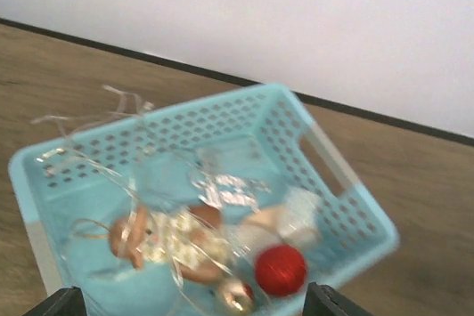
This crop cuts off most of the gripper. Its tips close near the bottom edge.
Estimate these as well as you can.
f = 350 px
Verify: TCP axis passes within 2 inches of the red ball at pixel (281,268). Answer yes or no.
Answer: No
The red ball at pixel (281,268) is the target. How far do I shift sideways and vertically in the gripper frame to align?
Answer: Right by 3.1 inches, down by 5.2 inches
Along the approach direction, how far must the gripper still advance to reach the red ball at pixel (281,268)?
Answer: 7.0 inches
